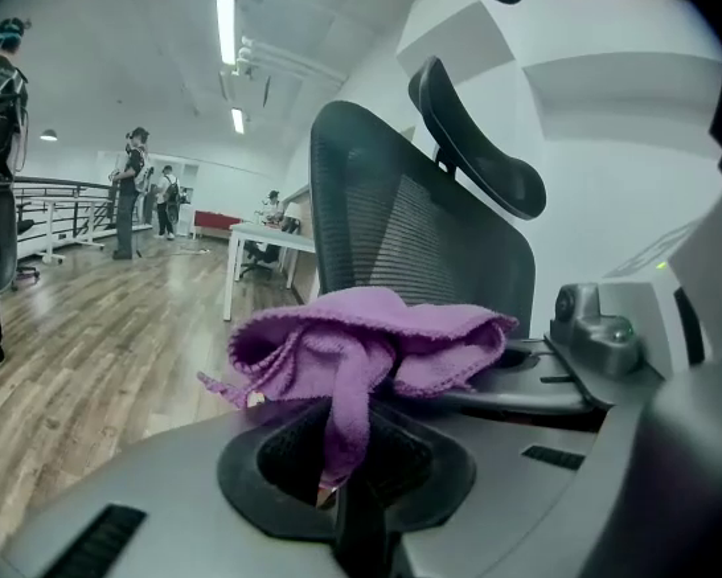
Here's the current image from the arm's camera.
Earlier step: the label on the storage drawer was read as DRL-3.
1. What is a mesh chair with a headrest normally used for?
It is normally used for sitting on, often while working at a desk.
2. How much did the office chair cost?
I can't tell the chair's price from the photo.
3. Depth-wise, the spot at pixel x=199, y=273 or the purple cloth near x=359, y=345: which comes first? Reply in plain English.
The purple cloth near x=359, y=345 is closest.
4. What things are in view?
I can see a purple cloth, a black mesh chair, a white table, a railing, ceiling lights, several people and some grey equipment.
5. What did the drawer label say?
The drawer label said DRL-3.
